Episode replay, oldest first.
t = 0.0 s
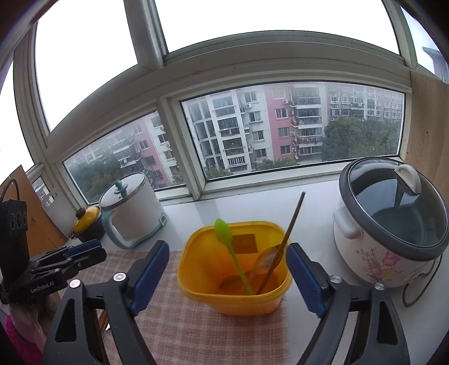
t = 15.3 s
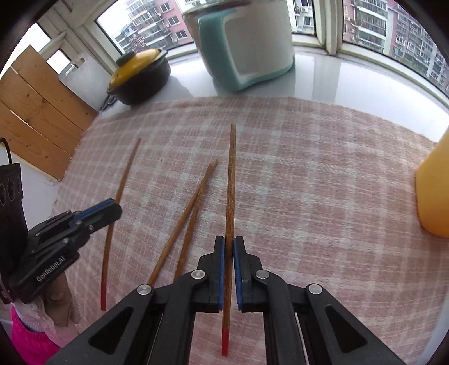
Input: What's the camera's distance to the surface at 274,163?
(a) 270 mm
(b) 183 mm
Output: (b)
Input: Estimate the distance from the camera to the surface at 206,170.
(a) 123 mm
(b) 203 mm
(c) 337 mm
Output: (b)
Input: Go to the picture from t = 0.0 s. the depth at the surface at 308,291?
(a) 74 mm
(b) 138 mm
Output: (a)
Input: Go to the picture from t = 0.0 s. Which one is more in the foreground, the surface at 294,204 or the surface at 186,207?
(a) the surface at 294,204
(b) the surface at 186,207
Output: (a)
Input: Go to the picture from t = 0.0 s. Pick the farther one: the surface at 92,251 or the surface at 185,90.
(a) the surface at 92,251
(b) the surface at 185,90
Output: (b)
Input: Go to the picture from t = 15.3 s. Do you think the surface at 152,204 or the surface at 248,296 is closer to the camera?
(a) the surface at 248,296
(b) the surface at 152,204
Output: (a)
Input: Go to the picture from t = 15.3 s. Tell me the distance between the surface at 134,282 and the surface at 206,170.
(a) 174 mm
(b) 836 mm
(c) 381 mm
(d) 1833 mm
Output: (a)
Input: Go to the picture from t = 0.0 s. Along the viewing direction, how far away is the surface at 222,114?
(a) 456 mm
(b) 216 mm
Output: (a)
